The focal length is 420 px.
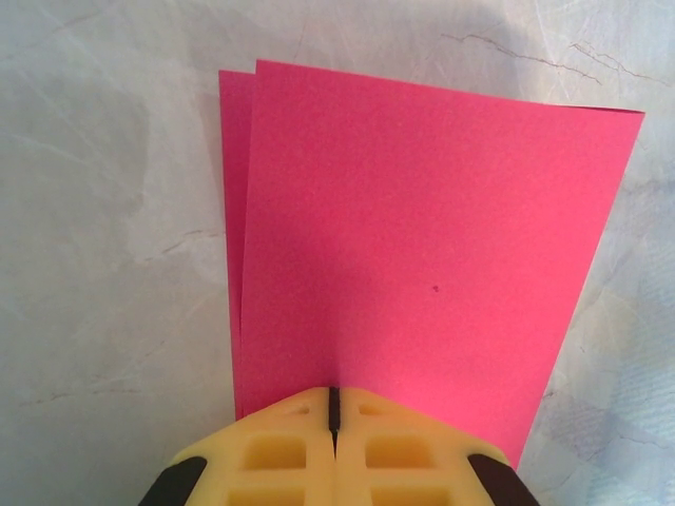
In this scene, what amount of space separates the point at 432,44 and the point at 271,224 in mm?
55

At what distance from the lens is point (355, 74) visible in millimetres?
82

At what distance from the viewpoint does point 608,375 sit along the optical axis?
0.18 metres

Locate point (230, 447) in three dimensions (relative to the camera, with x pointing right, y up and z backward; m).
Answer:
(-0.016, -0.031, -0.066)

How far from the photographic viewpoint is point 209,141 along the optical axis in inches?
2.71

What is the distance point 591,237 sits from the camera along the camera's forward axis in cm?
12.0

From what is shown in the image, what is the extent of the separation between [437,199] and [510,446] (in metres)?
0.10

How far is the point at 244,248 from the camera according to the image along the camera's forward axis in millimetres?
75

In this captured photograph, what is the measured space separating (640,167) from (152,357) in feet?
0.60

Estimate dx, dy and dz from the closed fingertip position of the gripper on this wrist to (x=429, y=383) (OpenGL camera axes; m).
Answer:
(0.024, 0.002, -0.014)

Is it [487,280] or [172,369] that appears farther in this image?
[487,280]

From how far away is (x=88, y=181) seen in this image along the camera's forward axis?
0.198ft

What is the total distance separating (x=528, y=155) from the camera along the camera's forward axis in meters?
0.10

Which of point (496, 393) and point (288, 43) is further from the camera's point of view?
point (496, 393)

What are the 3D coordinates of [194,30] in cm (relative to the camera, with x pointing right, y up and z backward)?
(-2.1, 3.5, -6.4)

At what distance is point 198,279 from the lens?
0.237 ft

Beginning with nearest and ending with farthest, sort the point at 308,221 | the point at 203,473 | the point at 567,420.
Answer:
1. the point at 203,473
2. the point at 308,221
3. the point at 567,420

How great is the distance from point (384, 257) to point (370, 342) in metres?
0.02

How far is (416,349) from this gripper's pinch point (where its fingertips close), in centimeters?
2.4

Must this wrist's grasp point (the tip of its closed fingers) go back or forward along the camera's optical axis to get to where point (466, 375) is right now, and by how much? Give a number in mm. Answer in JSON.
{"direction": "forward", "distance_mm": 20}

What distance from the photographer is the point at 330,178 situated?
7.8 cm

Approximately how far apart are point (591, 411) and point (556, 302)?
0.299 ft

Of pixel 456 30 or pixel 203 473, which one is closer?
pixel 203 473

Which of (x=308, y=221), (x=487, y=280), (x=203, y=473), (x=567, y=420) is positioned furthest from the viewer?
(x=567, y=420)

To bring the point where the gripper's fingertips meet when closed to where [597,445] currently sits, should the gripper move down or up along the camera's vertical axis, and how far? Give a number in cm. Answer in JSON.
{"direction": "down", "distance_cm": 5.4}

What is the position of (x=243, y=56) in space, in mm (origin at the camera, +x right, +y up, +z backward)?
(-15, 33, -69)
